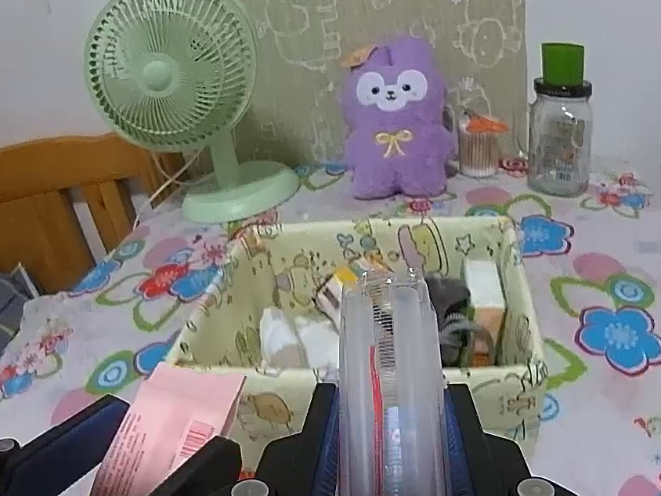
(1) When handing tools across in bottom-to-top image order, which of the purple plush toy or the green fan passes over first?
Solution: the purple plush toy
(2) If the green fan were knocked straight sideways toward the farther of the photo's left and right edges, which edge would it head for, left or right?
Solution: right
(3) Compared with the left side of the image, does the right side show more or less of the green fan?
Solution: less
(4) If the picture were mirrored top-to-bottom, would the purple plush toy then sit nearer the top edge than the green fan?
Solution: yes
